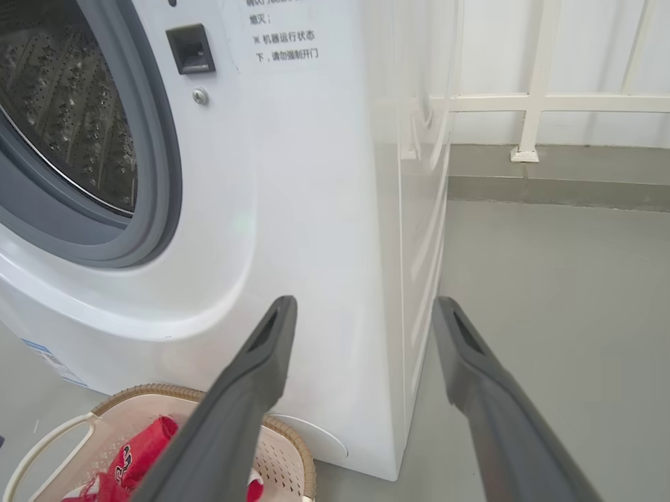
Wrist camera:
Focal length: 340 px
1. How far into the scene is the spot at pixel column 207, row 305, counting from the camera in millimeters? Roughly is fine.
302 mm
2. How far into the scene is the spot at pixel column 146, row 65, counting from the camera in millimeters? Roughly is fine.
184 mm
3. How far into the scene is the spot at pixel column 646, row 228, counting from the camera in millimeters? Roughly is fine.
720 mm
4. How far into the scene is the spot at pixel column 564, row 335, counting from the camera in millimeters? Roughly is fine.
536 mm
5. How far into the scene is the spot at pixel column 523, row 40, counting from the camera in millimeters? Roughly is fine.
831 mm
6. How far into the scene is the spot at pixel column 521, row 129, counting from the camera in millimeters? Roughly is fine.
903 mm
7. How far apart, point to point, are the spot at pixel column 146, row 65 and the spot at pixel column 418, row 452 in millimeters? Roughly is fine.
480 mm
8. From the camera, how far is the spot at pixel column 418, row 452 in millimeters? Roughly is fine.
428 mm
